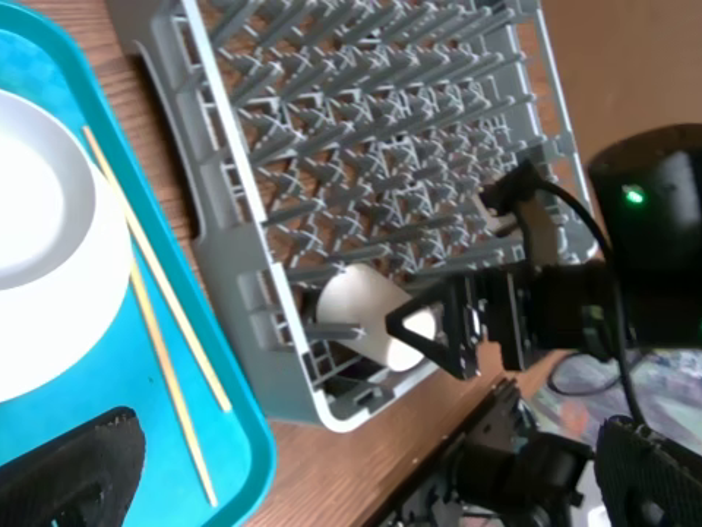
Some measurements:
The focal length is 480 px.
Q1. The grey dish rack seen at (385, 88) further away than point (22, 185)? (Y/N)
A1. Y

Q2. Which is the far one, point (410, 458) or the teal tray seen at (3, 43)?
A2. point (410, 458)

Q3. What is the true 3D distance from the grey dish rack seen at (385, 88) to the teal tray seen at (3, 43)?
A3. approximately 332mm

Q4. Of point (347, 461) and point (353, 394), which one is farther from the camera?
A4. point (347, 461)

